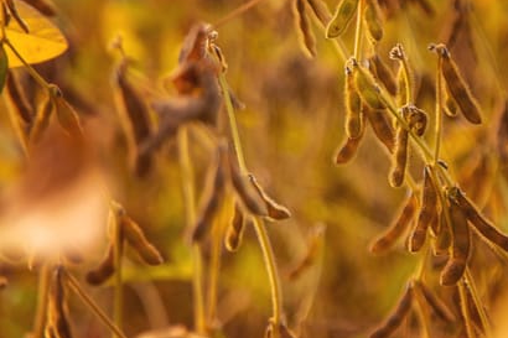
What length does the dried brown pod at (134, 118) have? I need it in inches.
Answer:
around 2.3 in
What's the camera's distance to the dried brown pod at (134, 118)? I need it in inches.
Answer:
around 30.7 in
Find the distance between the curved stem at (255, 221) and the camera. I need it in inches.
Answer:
around 25.7 in
